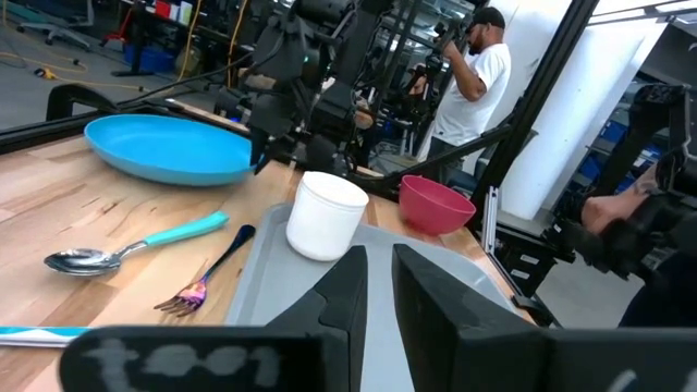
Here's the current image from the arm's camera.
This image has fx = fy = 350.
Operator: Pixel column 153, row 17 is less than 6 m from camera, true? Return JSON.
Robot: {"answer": true}
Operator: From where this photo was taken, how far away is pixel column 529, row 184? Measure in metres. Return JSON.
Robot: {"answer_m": 4.01}
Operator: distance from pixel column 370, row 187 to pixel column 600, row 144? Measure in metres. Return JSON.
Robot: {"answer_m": 4.14}
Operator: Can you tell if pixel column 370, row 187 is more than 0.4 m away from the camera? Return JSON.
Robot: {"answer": true}
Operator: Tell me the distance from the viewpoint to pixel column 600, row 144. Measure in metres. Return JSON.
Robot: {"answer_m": 3.87}
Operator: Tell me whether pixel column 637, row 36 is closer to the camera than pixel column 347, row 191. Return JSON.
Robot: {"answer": false}
